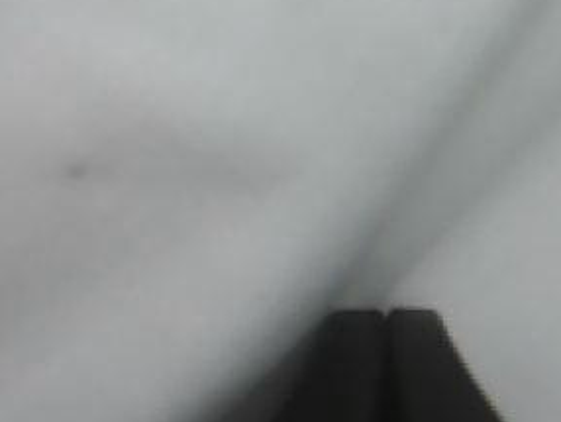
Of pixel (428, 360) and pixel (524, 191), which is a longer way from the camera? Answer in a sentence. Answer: Measured from the camera, the farther of pixel (428, 360) and pixel (524, 191) is pixel (524, 191).
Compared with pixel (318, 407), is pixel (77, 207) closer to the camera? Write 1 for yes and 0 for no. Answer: 0
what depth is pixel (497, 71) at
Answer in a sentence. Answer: From the look of it, pixel (497, 71) is 0.127 m from the camera.
